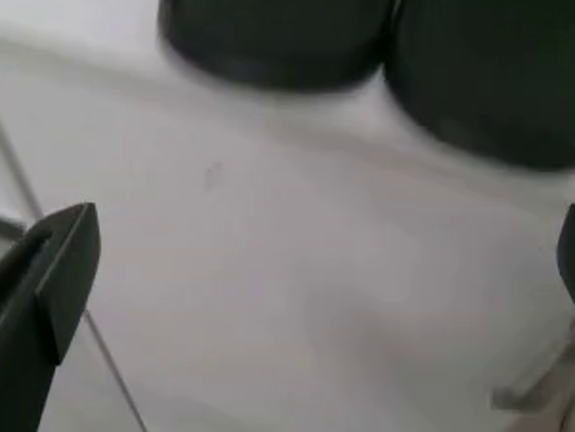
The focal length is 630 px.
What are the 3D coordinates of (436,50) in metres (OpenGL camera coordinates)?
(0.049, 0.054, -0.209)

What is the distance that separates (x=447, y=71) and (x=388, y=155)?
0.033 m

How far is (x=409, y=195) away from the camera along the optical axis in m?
0.224

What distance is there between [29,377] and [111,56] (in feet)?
0.462

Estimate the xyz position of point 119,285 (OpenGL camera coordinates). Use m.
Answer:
(-0.095, -0.040, -0.354)

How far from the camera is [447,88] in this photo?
20.0 cm

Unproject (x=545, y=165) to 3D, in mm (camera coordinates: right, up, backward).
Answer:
(82, 16, -199)

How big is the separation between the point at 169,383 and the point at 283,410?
0.095 m

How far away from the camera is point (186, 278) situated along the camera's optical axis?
0.321 m

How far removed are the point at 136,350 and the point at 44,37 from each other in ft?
0.904

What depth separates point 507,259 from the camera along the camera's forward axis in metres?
0.236

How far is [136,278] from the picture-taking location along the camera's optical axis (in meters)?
0.338

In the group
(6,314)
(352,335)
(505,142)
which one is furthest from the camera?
(352,335)

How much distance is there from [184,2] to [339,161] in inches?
2.92

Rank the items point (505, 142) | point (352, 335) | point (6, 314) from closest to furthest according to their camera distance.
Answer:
point (6, 314)
point (505, 142)
point (352, 335)

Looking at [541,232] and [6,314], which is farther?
[541,232]

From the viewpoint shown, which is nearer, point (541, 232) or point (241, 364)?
point (541, 232)

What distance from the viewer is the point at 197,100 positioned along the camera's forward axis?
21.3cm

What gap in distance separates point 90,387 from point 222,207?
0.810 m

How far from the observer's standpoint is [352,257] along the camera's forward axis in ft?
0.869

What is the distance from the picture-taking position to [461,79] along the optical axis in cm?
20.2

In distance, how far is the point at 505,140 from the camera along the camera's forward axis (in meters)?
0.195

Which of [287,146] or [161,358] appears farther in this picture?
[161,358]
